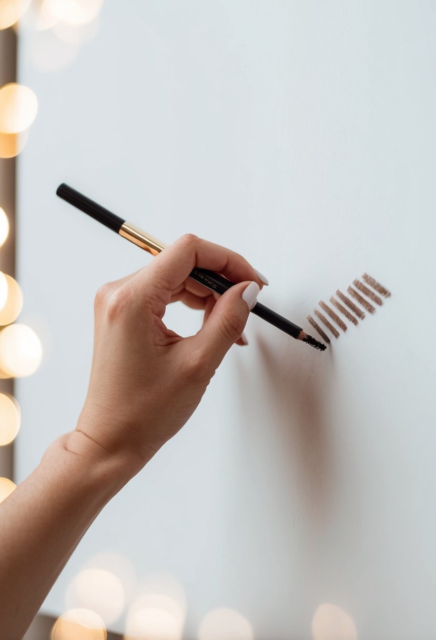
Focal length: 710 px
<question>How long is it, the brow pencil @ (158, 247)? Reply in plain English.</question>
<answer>Around 165 millimetres, longest side.</answer>
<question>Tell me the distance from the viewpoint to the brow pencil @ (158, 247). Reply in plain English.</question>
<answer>The brow pencil @ (158, 247) sits about 377 millimetres away.</answer>
